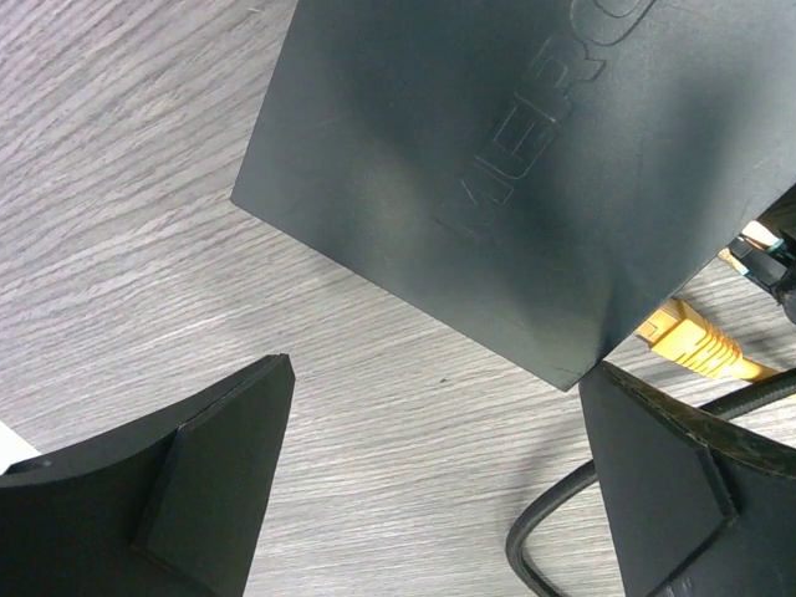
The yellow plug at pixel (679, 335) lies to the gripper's right.
